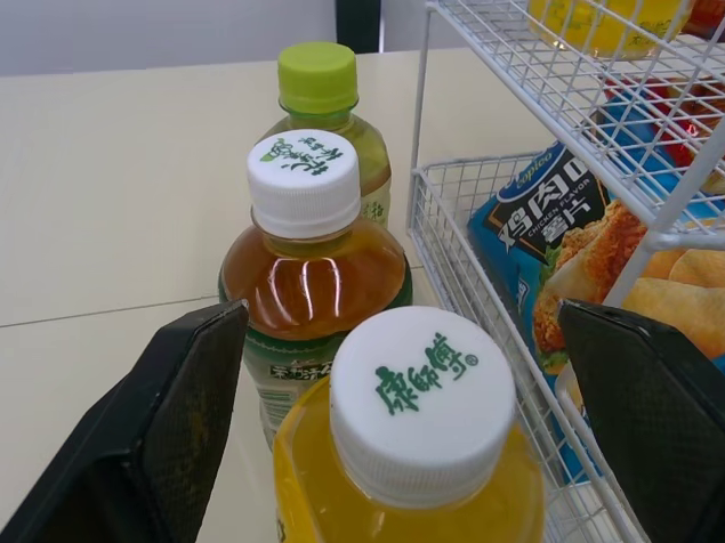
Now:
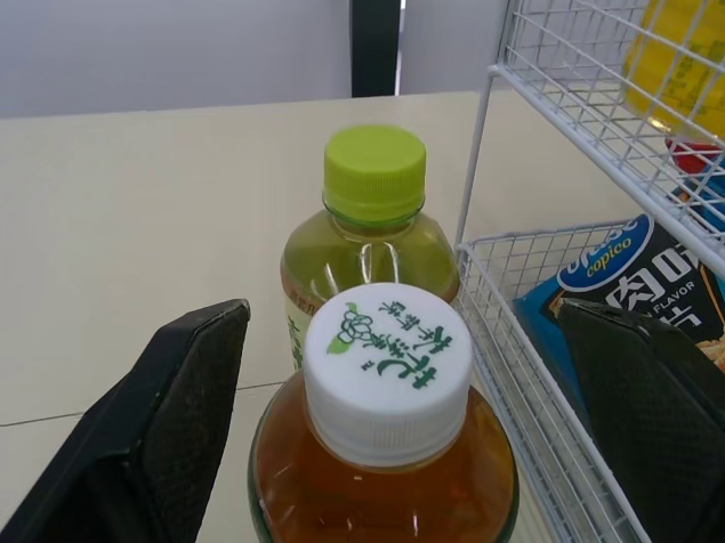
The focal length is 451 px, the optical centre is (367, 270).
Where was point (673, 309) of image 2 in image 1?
[572, 202]
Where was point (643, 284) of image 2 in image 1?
[555, 187]
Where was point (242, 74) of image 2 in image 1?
[230, 33]
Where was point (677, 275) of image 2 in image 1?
[578, 175]
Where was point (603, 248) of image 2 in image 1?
[530, 163]
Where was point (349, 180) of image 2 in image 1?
[295, 80]
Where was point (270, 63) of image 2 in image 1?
[257, 22]
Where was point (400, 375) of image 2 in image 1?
[304, 169]
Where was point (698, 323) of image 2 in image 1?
[588, 209]
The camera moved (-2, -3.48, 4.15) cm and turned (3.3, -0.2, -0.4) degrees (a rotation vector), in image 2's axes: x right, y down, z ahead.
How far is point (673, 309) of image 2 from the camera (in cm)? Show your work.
In image 1: (572, 202)
Lens distortion: small
With the camera's turn undone = (572, 202) rotated by (-3.3, 0.2, 0.4) degrees = (573, 230)
Disparity in x = 573 - 673 = -100 px
Pixels from centre = 573 - 367 = 206 px
Depth = (focal length * move right - pixels from centre * move ahead) / disparity = (451 * (-2) - 206 * 4.15) / (-100) = (-902 - 854.9) / (-100) = -1756.9 / (-100) = 17.6 cm
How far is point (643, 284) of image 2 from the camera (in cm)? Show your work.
In image 1: (555, 187)
Lens distortion: small
With the camera's turn undone = (555, 187) rotated by (-3.3, 0.2, 0.4) degrees = (556, 215)
Disparity in x = 556 - 643 = -87 px
Pixels from centre = 556 - 367 = 189 px
Depth = (focal length * move right - pixels from centre * move ahead) / disparity = (451 * (-2) - 189 * 4.15) / (-87) = (-902 - 784.35) / (-87) = -1686.35 / (-87) = 19.4 cm
